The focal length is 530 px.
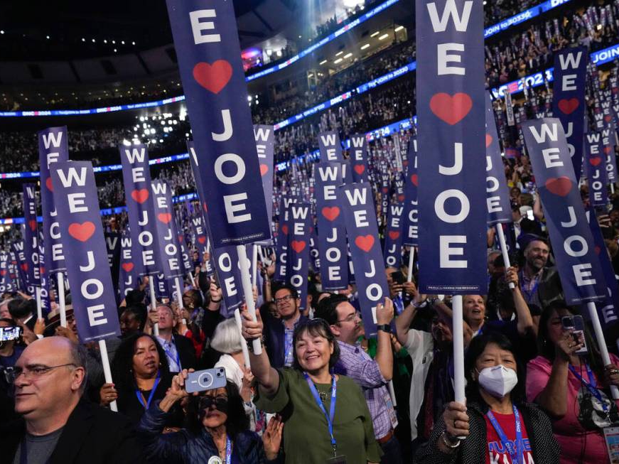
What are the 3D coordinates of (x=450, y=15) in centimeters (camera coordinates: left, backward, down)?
(-75, -283, -115)

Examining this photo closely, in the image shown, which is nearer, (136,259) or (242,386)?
(242,386)

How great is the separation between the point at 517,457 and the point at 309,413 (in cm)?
109

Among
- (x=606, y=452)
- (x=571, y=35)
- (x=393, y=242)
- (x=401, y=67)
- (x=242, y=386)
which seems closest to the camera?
(x=606, y=452)

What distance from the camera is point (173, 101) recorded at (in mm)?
43833

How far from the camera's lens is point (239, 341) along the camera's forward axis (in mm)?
4338

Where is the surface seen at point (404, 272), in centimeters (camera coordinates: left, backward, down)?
(-146, -824, 63)

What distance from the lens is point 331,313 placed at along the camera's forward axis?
4252 mm

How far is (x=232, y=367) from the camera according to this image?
4296mm

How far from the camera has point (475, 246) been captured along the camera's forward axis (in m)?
2.71

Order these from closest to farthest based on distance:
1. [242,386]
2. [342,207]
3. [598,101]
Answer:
[242,386]
[342,207]
[598,101]

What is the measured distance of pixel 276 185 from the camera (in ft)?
108

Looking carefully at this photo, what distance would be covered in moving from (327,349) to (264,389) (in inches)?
20.0

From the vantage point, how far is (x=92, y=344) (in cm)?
533

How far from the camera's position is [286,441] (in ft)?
9.69

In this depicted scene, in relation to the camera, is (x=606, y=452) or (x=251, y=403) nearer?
(x=606, y=452)

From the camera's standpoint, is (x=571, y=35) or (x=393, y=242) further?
(x=571, y=35)

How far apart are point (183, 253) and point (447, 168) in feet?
33.2

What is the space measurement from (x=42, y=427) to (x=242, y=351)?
202 centimetres

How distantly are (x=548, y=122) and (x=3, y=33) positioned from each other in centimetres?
4981

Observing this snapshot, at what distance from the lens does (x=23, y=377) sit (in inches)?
89.0

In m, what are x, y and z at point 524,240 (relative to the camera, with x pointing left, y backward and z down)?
(-2.25, -5.56, 0.09)

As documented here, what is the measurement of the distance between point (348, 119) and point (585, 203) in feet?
73.6
